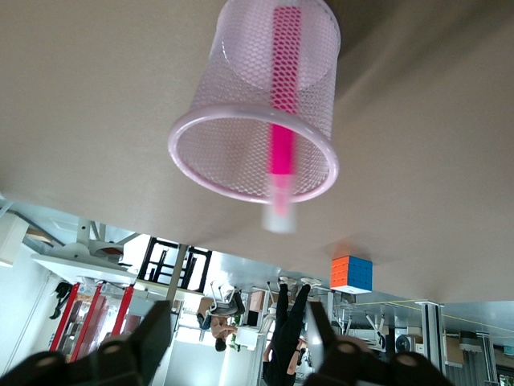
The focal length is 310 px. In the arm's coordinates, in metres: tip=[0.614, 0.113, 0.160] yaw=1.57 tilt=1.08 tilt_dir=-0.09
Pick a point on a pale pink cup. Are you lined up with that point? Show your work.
Pale pink cup: at (234, 129)
Going straight down, the gripper lands at: (262, 184)
Offset right in the picture ≈ -0.024 m
Offset up in the picture ≈ 0.006 m
Picture right, in the arm's axes = (cos(yaw), sin(yaw)) = (cos(1.57), sin(1.57)) = (0.001, 1.000)
Picture up, in the arm's axes = (-sin(yaw), cos(yaw)) = (-1.000, 0.001)
Move = offset right × picture right + offset up × picture up = -0.024 × (0.001, 1.000) + 0.006 × (-1.000, 0.001) = (-0.006, -0.024) m
Target = tip + move = (0.614, 0.113) + (-0.006, -0.024) = (0.608, 0.089) m
Distance to move = √((-0.006)² + (-0.024)²) = 0.025 m
Lined up (within 0.02 m)? 0.025 ≥ 0.02, so no
